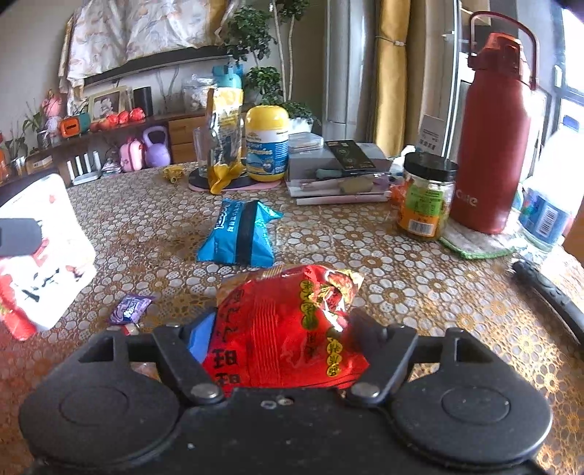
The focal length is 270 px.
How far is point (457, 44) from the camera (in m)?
0.816
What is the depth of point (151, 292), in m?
0.209
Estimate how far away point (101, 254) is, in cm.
25.2
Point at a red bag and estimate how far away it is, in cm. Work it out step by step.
Pixel: (283, 329)
Endpoints: (212, 333), (349, 325)
Span in pixels = √((349 − 212)² + (333 − 325)²) = 137 px
True span ≈ 5.8 cm
Depth = focal length × true span ÷ span in pixels = 270 × 5.8 ÷ 137 = 11.4 cm
